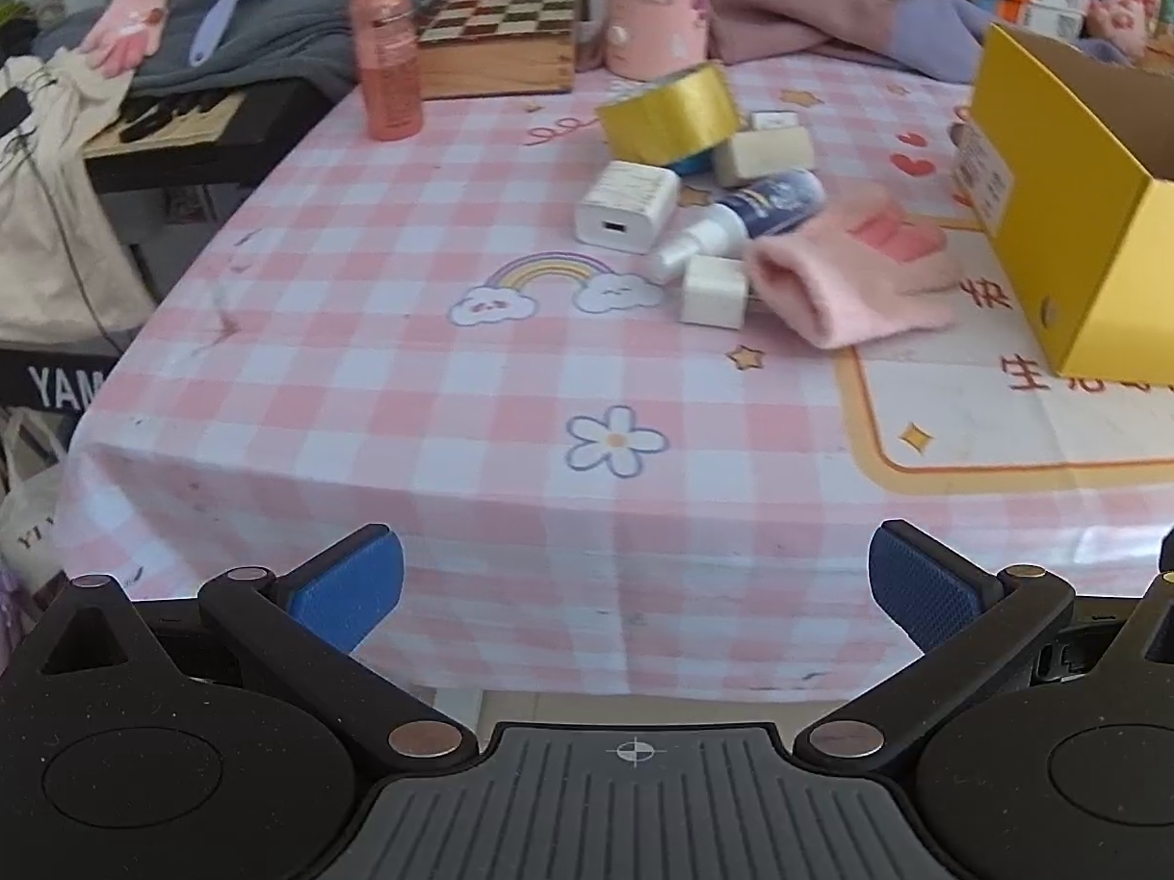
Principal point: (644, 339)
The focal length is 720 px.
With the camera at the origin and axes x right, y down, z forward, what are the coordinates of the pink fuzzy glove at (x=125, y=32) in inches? -21.0, -13.2, 21.6
